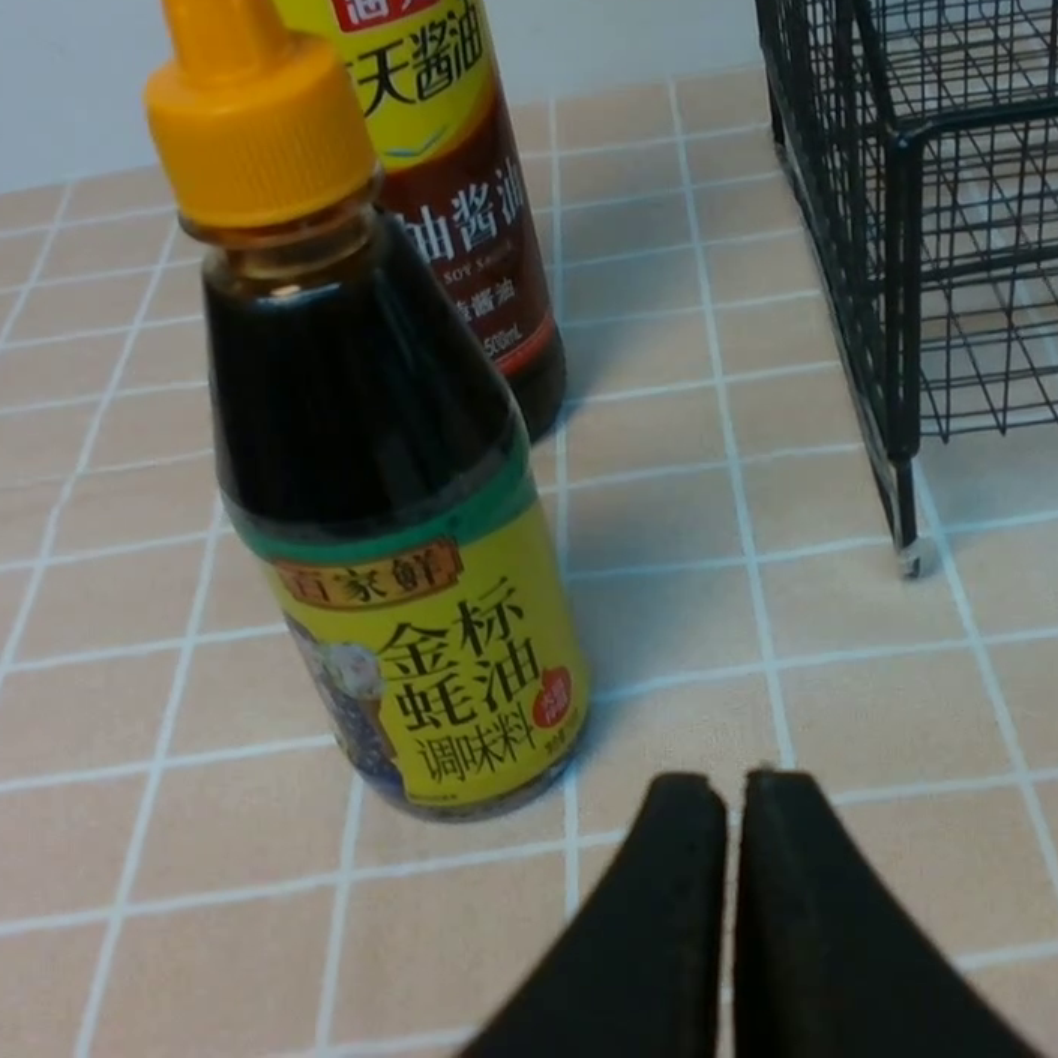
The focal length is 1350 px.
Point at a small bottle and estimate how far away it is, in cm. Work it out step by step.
Pixel: (369, 429)
Endpoints: (217, 450), (467, 329)
Apparent span = √((467 − 217)² + (450 − 329)²) = 278 px
Actual span ≈ 4.5 cm
Depth = focal length × actual span ÷ apparent span = 1350 × 4.5 ÷ 278 = 21.9 cm
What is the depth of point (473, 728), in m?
0.261
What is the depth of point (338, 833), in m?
0.283
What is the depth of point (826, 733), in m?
0.290
